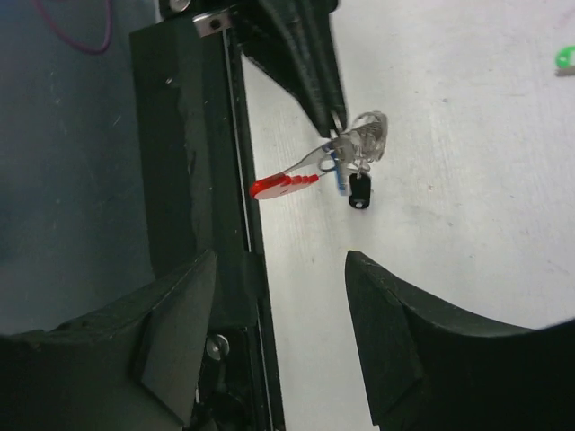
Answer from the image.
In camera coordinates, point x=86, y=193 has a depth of 49.7 cm.
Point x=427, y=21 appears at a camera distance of 38.4 cm.
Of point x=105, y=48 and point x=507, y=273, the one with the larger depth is point x=105, y=48.
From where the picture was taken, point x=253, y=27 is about 17.3 cm away.
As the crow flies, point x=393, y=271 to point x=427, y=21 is 27.5 cm.
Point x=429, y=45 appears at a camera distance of 38.2 cm.
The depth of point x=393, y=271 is 38.0 cm.
